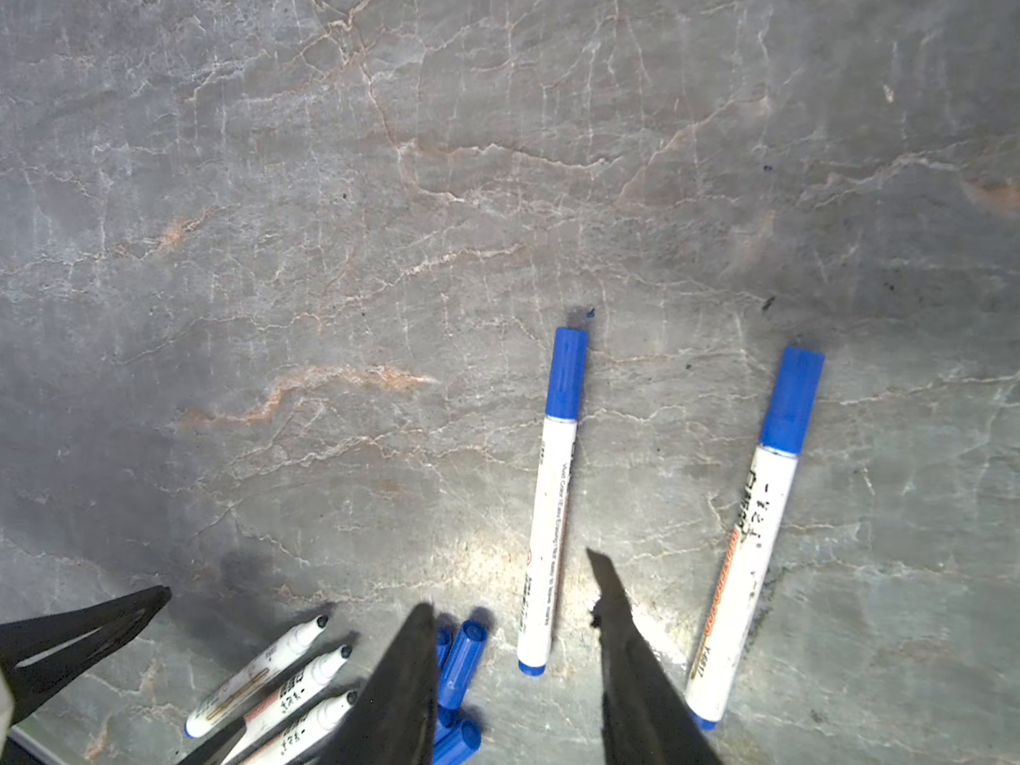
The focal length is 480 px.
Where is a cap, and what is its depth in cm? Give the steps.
Location: (802, 363)
Endpoints: (779, 450), (805, 350)
Span in the image = sqrt((805 - 779)**2 + (450 - 350)**2) = 103 px
Actual span ~ 3.4 cm
Distance from the camera = focal length * actual span / span in the image = 480 * 3.4 / 103 = 15.8 cm
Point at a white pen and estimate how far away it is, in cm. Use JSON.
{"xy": [287, 649], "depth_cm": 24.7}
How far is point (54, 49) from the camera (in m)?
0.308
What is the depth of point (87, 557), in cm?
31.7
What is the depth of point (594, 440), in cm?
20.1
